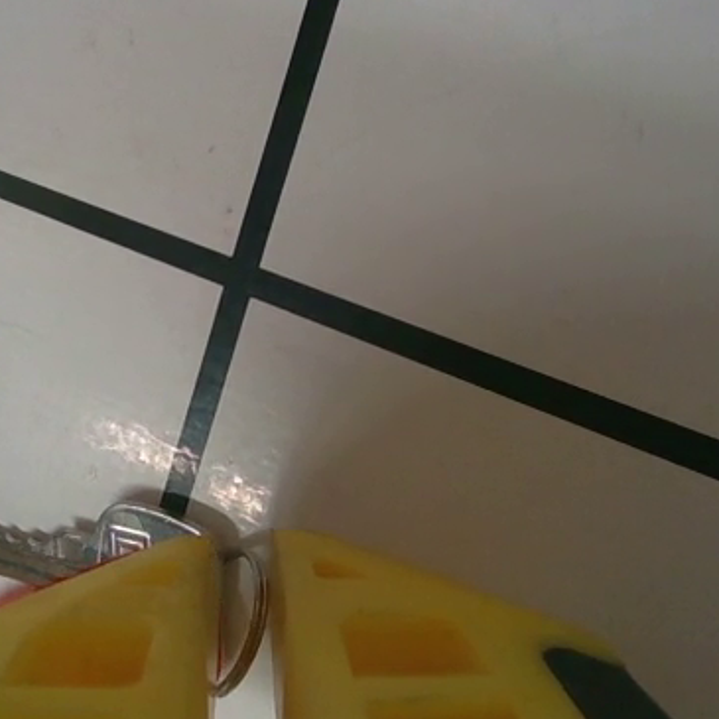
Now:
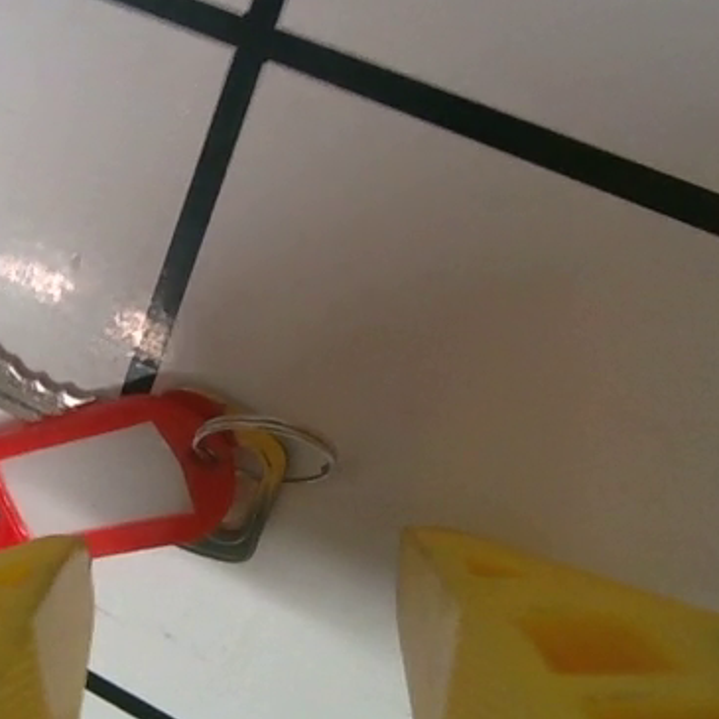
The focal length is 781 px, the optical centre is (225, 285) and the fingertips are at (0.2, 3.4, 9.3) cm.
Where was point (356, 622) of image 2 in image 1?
out of view
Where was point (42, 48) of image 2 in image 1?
[66, 282]
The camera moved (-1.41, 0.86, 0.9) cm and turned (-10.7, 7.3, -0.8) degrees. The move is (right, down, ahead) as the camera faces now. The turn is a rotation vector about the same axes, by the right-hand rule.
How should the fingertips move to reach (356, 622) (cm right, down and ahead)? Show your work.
Same point in image 1: out of view, so can't triangulate
Depth by eye: about 10.5 cm
Right of the camera = (x - centre x) * depth / focal length = (356 - 225) * 10.5 / 781 = 1.8 cm
Down from the camera = (y - centre y) * depth / focal length = (622 - 285) * 10.5 / 781 = 4.5 cm
From the fingertips = (right, down, depth) - fingertips = (1.8, 4.5, 10.5) - (0.2, 3.4, 9.3) = (1.6, 1.1, 1.2) cm
Between the fingers? maybe
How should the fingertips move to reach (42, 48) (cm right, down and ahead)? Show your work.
Same point in image 1: (66, 282)
Lens distortion: small
With the camera's turn undone = (66, 282) rotated by (10.7, -7.3, 0.8) degrees = (-44, 128)
Shift in x = -44 - 42 = -86 px
Pixels from centre = -44 - 225 = -269 px
Depth = (focal length * move right - pixels from centre * move ahead) / shift = (781 * (-1.41) - (-269) * 0.9) / (-86) = (-1101.21 - (-242.1)) / (-86) = -859.11 / (-86) = 10.0 cm
Right of the camera = (x - centre x) * depth / focal length = (42 - 225) * 10.0 / 781 = -2.3 cm
Down from the camera = (y - centre y) * depth / focal length = (48 - 285) * 10.0 / 781 = -3.0 cm
From the fingertips = (right, down, depth) - fingertips = (-2.3, -3.0, 10.0) - (0.2, 3.4, 9.3) = (-2.5, -6.4, 0.7) cm
Between the fingers? no
